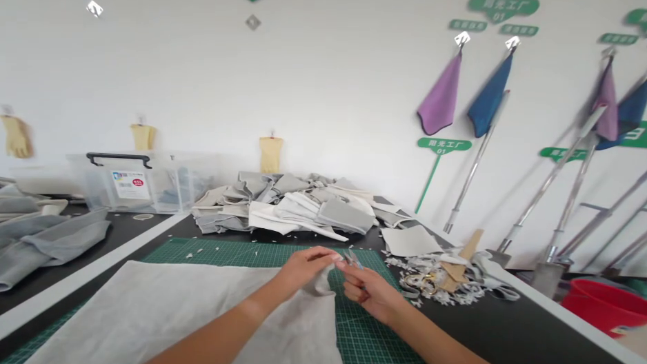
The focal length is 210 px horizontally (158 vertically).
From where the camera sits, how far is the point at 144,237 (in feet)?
1.857

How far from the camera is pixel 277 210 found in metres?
0.726

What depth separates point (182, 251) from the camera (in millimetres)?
504

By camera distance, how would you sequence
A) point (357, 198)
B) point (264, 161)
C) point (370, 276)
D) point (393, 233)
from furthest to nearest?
point (264, 161), point (357, 198), point (393, 233), point (370, 276)

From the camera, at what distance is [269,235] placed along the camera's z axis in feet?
2.179

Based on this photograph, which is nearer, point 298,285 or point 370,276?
point 298,285

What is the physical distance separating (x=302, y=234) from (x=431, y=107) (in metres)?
1.176

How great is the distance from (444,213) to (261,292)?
1549 mm

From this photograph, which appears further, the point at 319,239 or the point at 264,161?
the point at 264,161

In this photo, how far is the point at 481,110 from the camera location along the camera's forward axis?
1.361m

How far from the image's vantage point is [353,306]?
1.263 feet

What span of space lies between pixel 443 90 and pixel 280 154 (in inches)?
38.37

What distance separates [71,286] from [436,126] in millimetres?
1663

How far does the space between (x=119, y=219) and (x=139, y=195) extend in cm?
13.8

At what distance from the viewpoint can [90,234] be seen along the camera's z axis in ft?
1.659

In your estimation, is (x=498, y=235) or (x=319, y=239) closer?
(x=319, y=239)

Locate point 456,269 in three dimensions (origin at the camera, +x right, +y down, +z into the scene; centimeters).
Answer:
(33.9, 30.4, 55.6)

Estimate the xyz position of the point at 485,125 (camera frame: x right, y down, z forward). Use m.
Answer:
(0.912, -0.411, 1.402)

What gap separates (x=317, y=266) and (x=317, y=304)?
8.6cm

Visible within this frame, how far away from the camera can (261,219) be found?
682 millimetres

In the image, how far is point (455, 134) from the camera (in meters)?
1.402

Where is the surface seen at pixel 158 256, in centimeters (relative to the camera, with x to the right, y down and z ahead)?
(-42.5, 25.4, 47.1)

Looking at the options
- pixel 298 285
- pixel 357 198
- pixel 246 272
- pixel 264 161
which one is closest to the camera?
pixel 298 285
